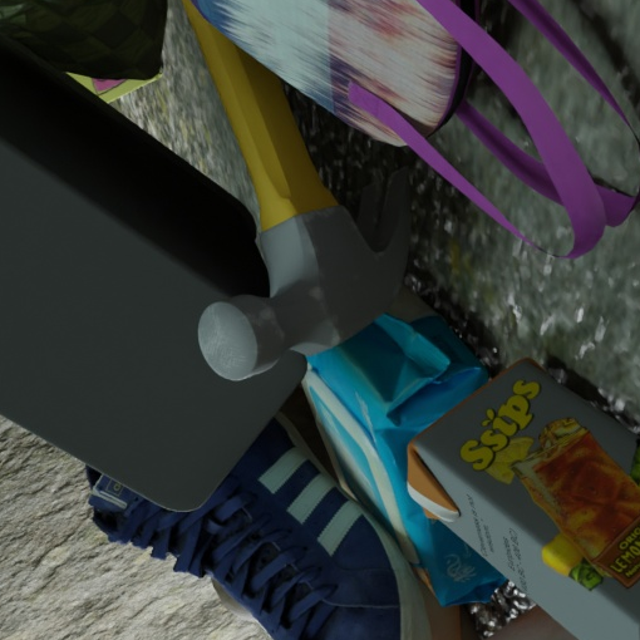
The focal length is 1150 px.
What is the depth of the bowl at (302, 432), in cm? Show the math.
Edge pixels: (309, 402), (230, 612)
Real size ≈ 15.0 cm
Apparent size = sqrt((309 - 230)^2 + (612 - 402)^2) = 224 px
Depth = focal length * real size / apparent size = 1150 * 15.0 / 224 = 77.0 cm
